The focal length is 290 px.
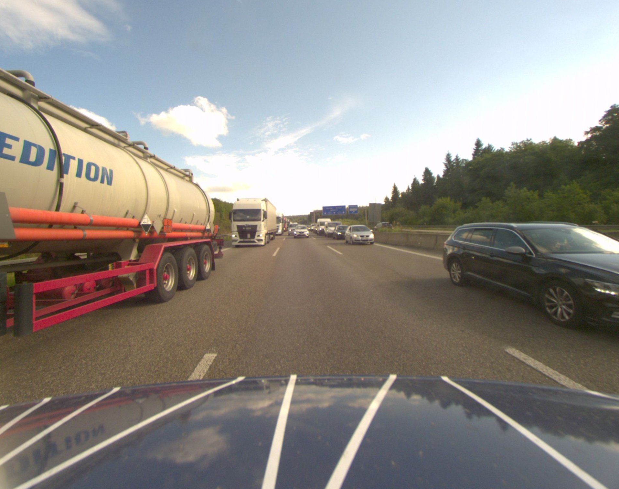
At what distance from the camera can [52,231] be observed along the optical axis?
10.7ft

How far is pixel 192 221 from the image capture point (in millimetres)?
8100

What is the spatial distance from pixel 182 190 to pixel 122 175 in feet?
9.53

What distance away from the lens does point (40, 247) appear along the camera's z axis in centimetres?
323

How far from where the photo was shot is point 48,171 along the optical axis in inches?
133

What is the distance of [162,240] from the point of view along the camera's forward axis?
5.95m

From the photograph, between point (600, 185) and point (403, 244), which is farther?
point (600, 185)

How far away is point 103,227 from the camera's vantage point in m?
4.57

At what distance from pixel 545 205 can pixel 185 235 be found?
43.7 meters

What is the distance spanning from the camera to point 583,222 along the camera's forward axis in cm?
3162

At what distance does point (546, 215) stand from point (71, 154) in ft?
146

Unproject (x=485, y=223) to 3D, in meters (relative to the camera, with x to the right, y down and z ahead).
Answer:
(26.56, -3.36, 46.32)

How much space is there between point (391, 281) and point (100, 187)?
7297mm

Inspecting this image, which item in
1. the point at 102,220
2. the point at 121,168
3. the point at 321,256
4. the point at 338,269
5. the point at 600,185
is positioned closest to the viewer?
the point at 102,220

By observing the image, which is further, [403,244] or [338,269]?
[403,244]

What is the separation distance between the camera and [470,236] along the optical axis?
6.82m

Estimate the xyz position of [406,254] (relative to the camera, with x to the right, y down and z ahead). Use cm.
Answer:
(497, 48, 1562)

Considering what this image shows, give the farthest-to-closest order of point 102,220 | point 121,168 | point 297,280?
point 297,280 → point 121,168 → point 102,220

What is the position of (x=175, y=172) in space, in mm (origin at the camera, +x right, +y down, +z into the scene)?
(-3917, -2085, 8251)

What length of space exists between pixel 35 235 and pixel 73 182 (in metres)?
1.05

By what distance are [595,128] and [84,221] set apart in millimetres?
92048

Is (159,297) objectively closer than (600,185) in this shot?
Yes

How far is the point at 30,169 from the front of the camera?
3121 millimetres
